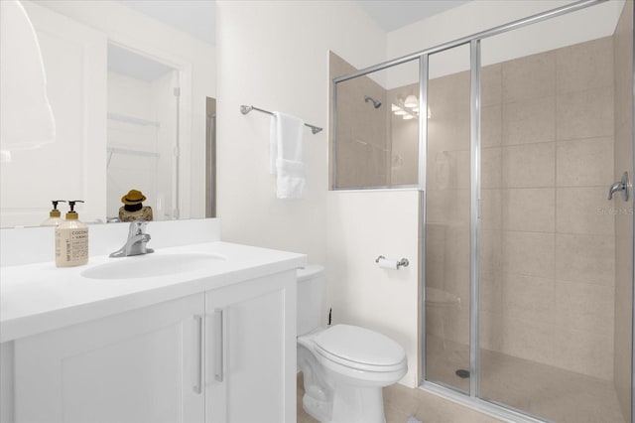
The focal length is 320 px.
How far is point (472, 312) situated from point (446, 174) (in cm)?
75

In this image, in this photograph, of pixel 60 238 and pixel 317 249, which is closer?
pixel 60 238

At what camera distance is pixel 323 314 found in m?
2.15

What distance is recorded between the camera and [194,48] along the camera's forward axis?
1.40m

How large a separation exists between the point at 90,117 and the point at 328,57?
154 centimetres

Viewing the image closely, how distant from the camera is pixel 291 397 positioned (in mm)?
1110

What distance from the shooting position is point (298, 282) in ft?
5.16

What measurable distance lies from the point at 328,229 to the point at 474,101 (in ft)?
3.76

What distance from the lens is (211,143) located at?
4.87 feet

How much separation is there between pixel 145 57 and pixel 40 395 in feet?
3.79

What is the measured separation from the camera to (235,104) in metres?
1.55

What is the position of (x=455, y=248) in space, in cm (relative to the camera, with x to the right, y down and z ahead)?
(76, 20, 174)

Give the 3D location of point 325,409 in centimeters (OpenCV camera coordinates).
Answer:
(4, 94, 150)

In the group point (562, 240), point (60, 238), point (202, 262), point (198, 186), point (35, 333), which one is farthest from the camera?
point (562, 240)

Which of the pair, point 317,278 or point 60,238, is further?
point 317,278

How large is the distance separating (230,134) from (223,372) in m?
1.07

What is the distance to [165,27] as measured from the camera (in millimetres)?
1293

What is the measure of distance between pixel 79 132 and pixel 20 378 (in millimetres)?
815

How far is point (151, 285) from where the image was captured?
2.39 feet

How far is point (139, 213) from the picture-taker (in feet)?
4.04

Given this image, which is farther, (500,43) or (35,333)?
(500,43)

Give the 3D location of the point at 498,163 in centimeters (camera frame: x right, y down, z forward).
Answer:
(100, -26, 174)

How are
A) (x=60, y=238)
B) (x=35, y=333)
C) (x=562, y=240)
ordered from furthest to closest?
1. (x=562, y=240)
2. (x=60, y=238)
3. (x=35, y=333)
